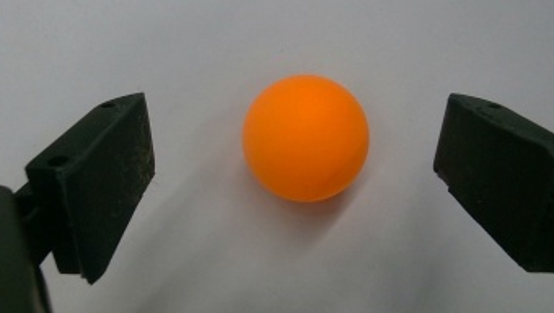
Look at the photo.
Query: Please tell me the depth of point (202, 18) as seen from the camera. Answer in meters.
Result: 0.15
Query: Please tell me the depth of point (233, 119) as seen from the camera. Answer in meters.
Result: 0.13
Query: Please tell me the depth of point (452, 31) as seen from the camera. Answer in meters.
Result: 0.16
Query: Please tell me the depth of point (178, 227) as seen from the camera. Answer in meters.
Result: 0.12
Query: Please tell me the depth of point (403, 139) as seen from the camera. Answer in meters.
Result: 0.14
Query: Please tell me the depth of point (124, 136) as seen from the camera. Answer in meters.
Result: 0.08
